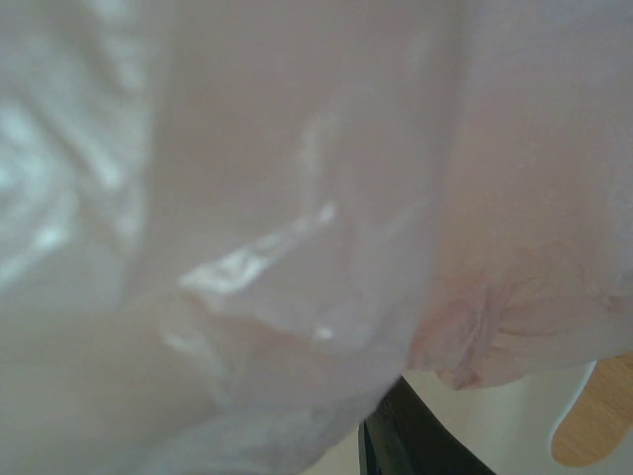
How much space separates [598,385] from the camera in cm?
34.6

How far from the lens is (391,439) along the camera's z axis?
57mm

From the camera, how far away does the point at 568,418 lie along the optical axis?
1.122 ft

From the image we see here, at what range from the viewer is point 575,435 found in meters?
0.339
